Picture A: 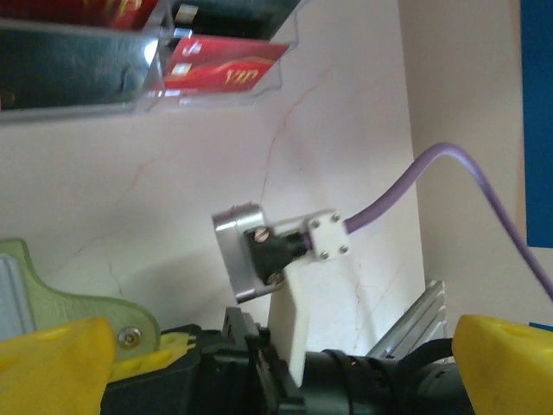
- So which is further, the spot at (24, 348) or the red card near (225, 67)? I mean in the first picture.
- The red card near (225, 67) is further away.
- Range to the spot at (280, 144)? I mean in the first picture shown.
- Depth: 29.9 centimetres.
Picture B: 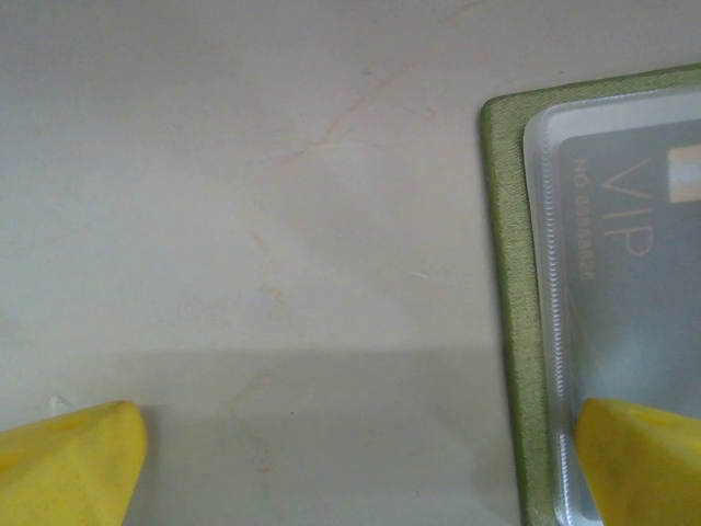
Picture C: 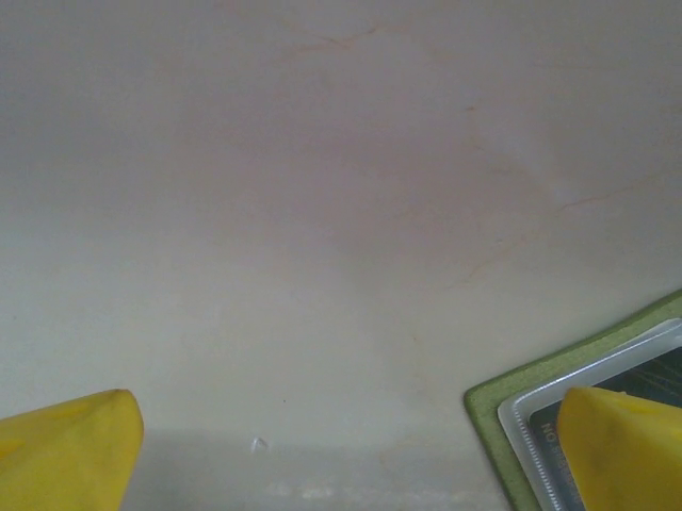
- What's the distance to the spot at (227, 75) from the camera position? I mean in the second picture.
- The spot at (227, 75) sits about 9.2 centimetres away.
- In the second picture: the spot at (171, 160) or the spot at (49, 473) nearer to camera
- That's the spot at (49, 473).
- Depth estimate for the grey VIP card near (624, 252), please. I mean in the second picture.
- Looks like 9.3 centimetres.
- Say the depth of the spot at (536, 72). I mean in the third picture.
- Roughly 14.1 centimetres.
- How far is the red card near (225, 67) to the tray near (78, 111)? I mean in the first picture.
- Approximately 9.0 centimetres.
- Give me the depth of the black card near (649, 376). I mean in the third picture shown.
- Roughly 13.1 centimetres.
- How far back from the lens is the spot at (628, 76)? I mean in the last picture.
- Roughly 14.1 centimetres.
